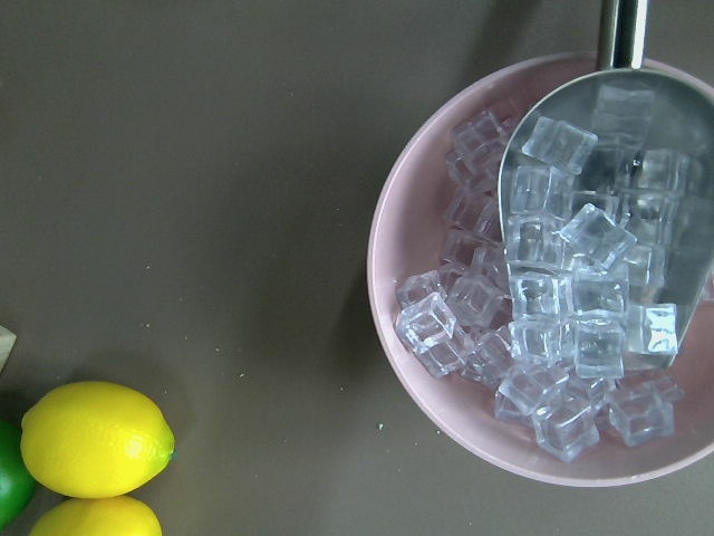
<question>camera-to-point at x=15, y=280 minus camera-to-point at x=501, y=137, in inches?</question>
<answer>About 4 inches.</answer>
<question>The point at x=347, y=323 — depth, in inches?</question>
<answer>14 inches from the camera.</answer>
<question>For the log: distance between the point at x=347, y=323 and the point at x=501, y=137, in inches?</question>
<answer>That's roughly 6 inches.</answer>
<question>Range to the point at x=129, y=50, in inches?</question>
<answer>Maybe 14 inches.</answer>
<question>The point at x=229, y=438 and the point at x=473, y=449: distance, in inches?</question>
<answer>I'd say 7 inches.</answer>
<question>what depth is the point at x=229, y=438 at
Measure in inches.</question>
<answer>The camera is 14 inches from the point at x=229, y=438.</answer>
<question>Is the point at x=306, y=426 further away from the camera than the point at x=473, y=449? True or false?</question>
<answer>True</answer>
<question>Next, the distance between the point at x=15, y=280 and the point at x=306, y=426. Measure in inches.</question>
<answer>Roughly 9 inches in a straight line.</answer>
